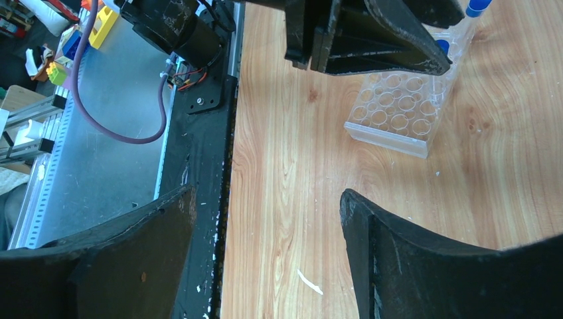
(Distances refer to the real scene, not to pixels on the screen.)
[request] Tell me how far it is between the spot at (370, 141) and the spot at (182, 93). Reply in plain English.
[reply] distance from the spot at (370, 141) to the spot at (182, 93) is roughly 31.8cm
[request] The spot at (92, 56) nearer to the lens than the spot at (245, 141)? (yes/no)
[reply] No
[request] Which is farther out, the spot at (188, 274) or the spot at (370, 141)? Reply in plain English.
[reply] Between the spot at (188, 274) and the spot at (370, 141), the more distant from the lens is the spot at (188, 274).
[request] The spot at (182, 93) vs the spot at (340, 134): how much deeper into the scene is the first? Reply in plain English.
[reply] Seen from the camera, the spot at (182, 93) lies further off than the spot at (340, 134) by about 15.0cm.
[request] From this vantage point, how far off is the spot at (243, 271)? Reply in plain English.
[reply] Along the camera's viewing axis, the spot at (243, 271) is 32.5cm out.
